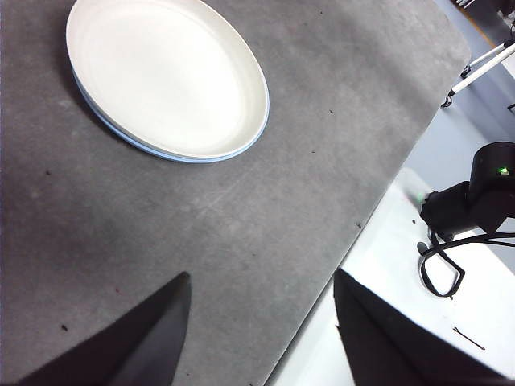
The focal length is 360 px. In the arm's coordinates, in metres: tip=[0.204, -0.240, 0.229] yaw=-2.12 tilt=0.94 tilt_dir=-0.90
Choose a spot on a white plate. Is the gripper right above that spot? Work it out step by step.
White plate: at (163, 67)
Going straight down, the gripper lands at: (153, 347)
Gap right in the picture ≈ -0.032 m, after correcting for the viewing angle (in raw pixels, the point is right of the landing spot)
Gap up in the picture ≈ 0.271 m
Picture right, in the arm's axes = (cos(yaw), sin(yaw)) = (cos(-2.12), sin(-2.12)) = (-0.522, -0.853)
Picture up, in the arm's axes = (-sin(yaw), cos(yaw)) = (0.853, -0.522)
Move = gap right · picture right + gap up · picture up = -0.032 · (-0.522, -0.853) + 0.271 · (0.853, -0.522) = (0.248, -0.114) m
New position = tip + move = (0.204, -0.240) + (0.248, -0.114) = (0.452, -0.354) m
Distance to move = √(0.248² + (-0.114)²) = 0.273 m
Lined up (within 0.02 m)? 0.273 ≥ 0.02, so no
